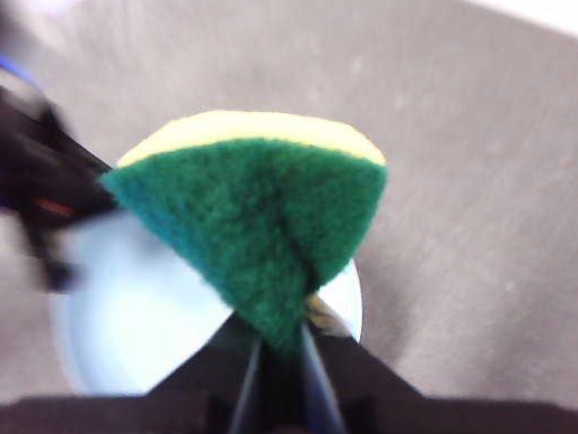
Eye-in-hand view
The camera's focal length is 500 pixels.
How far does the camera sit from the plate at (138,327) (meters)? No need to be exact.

0.40

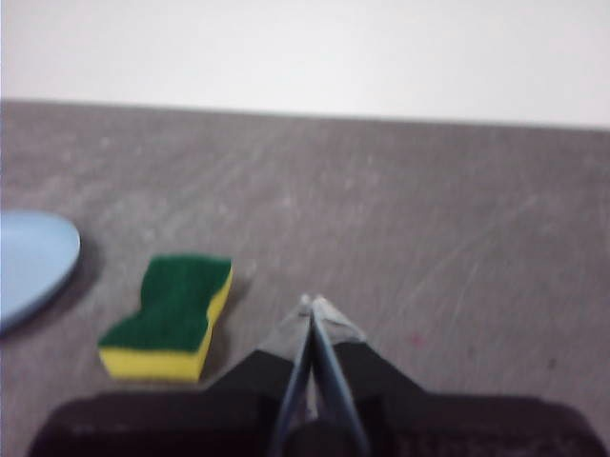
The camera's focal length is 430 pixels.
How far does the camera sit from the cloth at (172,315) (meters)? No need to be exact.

0.30

